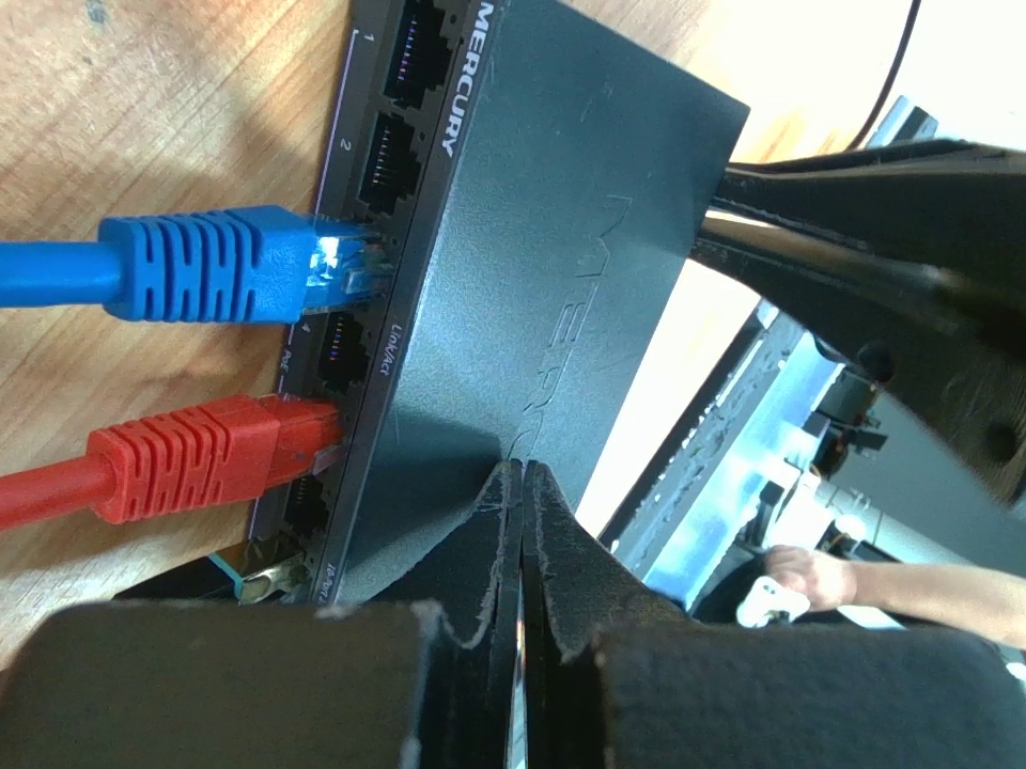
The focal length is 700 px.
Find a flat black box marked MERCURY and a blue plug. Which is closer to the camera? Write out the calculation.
Flat black box marked MERCURY: at (539, 241), depth ~ 11.9 cm
Blue plug: at (216, 264), depth ~ 7.9 cm
Depths: 7.9 < 11.9
Closer: blue plug
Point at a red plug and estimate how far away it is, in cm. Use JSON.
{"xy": [210, 456], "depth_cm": 9.3}
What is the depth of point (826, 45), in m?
0.259
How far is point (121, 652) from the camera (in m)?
0.032
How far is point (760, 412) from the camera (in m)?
0.537
